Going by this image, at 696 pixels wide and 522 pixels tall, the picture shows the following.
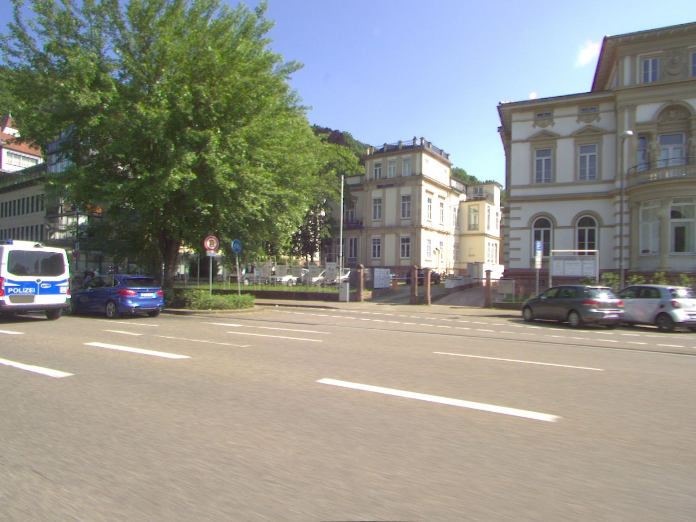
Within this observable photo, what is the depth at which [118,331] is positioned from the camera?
1128 centimetres

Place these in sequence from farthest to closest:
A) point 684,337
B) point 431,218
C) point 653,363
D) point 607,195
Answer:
point 431,218 → point 607,195 → point 684,337 → point 653,363

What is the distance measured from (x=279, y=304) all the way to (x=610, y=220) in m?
19.8

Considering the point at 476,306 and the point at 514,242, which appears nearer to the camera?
the point at 476,306

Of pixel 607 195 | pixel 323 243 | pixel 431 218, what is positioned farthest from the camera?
pixel 323 243

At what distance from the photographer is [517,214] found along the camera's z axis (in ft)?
87.4

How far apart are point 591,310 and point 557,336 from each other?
2985 millimetres

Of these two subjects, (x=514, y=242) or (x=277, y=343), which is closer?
(x=277, y=343)

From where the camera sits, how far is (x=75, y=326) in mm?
12458

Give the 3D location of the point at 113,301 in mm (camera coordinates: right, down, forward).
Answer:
(-8281, 1376, 15461)

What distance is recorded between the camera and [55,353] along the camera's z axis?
25.7ft

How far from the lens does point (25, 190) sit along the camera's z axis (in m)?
53.3

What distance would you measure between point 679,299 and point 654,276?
9.28 meters

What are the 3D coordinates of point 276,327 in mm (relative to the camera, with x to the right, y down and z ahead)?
(-2141, 1936, 12989)

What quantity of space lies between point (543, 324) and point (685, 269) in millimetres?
10959

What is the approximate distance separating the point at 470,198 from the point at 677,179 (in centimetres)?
3508

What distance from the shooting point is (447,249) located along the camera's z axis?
49.5m

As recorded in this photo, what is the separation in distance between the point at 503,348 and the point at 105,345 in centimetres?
838

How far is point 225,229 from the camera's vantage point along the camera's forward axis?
2114cm

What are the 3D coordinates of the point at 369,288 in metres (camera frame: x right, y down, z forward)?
(1.42, 1.67, 27.19)

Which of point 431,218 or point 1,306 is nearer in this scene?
point 1,306

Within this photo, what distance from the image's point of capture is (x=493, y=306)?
2153 centimetres

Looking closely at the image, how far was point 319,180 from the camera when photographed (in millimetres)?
20811
